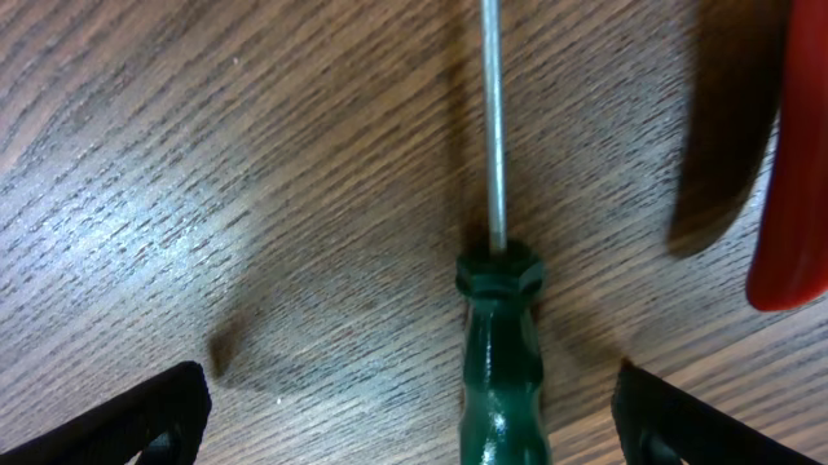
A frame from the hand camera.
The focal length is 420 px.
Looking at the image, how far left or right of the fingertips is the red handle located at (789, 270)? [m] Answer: 0.062 metres right
